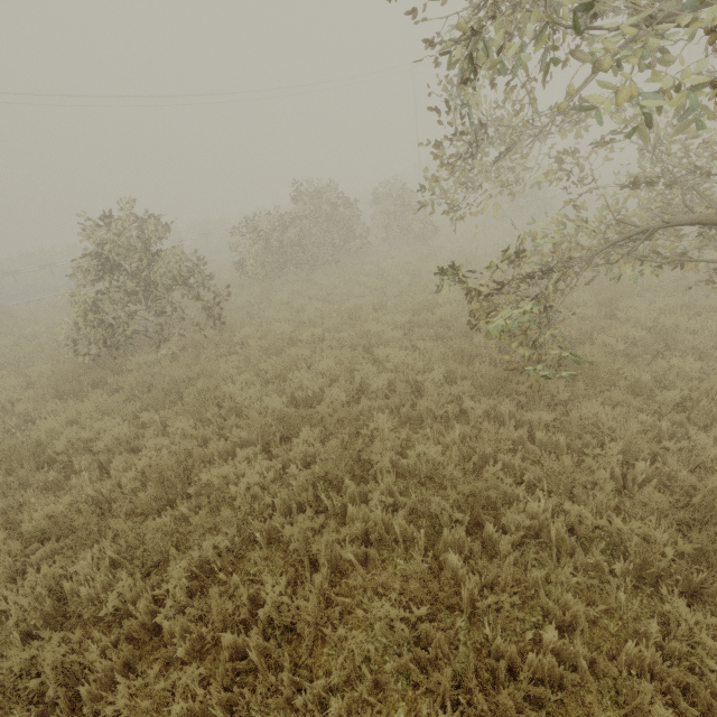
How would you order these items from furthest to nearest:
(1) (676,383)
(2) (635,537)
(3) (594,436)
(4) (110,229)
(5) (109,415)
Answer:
1. (4) (110,229)
2. (5) (109,415)
3. (1) (676,383)
4. (3) (594,436)
5. (2) (635,537)

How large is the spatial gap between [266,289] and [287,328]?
495cm

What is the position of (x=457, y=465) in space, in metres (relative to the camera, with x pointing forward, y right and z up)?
(4.62, 1.28, -1.38)

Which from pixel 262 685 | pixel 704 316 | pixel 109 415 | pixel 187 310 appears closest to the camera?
pixel 262 685

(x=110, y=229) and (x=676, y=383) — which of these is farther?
(x=110, y=229)

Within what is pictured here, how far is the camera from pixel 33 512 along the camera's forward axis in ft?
14.7

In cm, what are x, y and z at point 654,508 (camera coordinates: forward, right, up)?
(371, 307, -155)

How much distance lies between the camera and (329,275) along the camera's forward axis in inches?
560

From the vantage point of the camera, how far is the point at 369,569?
3.91 meters

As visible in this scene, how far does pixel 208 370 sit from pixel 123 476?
9.62 feet

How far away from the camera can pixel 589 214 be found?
57.8ft

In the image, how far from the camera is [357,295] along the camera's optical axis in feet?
37.5

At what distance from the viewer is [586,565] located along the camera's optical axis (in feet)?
11.8

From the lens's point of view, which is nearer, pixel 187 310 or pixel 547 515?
pixel 547 515

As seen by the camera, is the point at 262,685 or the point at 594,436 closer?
the point at 262,685

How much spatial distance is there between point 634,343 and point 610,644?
5.47 metres

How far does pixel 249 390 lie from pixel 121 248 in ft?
18.6

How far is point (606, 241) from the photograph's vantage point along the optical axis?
5078 millimetres

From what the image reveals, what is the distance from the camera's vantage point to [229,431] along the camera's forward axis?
6.43 metres

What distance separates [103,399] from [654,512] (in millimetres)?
8758

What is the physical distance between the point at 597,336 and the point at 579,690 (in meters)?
5.48

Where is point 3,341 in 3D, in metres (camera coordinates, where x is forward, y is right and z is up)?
(11.22, -11.10, 0.54)

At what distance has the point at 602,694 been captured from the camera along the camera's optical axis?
2797 mm
